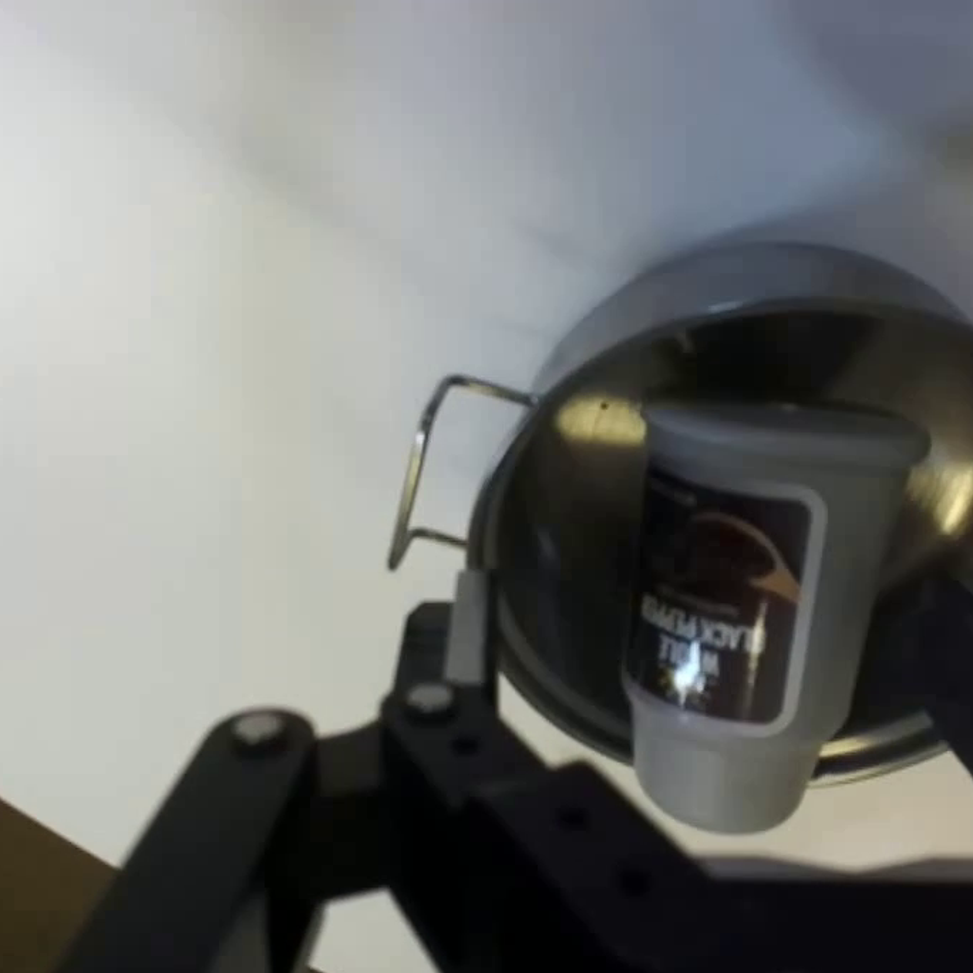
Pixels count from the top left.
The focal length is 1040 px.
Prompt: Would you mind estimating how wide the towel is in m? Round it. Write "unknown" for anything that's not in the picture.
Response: unknown

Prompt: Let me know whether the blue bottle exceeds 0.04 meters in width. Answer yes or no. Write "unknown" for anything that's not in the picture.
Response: unknown

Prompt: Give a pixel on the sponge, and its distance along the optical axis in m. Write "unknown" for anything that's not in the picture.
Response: unknown

